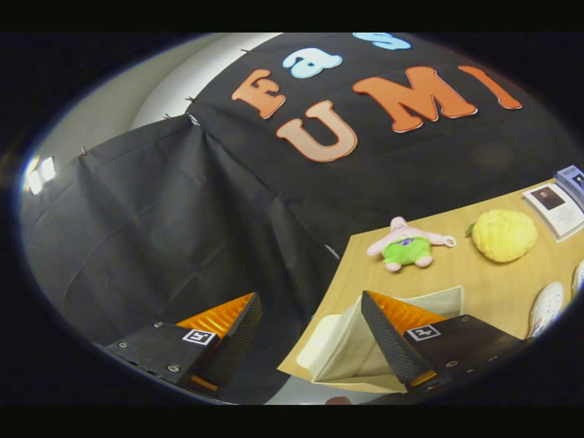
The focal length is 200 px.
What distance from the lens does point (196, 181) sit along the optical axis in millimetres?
757

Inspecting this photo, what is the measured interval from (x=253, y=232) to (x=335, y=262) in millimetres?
526

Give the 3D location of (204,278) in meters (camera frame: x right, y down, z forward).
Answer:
(-0.346, 0.260, 0.690)

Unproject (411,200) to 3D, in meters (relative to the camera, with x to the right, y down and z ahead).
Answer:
(0.463, -0.089, 0.676)

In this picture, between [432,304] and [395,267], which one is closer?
[432,304]

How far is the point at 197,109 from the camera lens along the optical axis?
777 millimetres

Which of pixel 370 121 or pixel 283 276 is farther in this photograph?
pixel 283 276

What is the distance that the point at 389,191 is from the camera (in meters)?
0.706

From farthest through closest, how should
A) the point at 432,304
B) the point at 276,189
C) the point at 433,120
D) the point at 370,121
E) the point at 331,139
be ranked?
the point at 276,189
the point at 331,139
the point at 370,121
the point at 433,120
the point at 432,304

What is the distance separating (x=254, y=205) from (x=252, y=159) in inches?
9.99

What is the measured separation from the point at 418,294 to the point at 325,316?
0.272 m

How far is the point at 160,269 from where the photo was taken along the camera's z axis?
22.72 inches

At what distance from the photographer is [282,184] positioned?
92.8cm

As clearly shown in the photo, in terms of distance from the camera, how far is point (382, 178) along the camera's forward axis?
2.235 ft

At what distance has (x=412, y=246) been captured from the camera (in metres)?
0.414

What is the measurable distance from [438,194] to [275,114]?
0.721 metres

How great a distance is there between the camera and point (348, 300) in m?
0.510

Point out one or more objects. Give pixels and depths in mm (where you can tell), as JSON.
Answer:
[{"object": "pale room wall", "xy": [115, 103]}, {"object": "bright light", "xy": [39, 173]}, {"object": "storage box", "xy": [347, 353], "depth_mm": 247}, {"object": "pink plush toy", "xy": [407, 244], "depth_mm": 420}, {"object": "wooden worktop", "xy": [462, 280], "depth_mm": 309}, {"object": "yellow knobbly fruit toy", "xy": [504, 235]}]
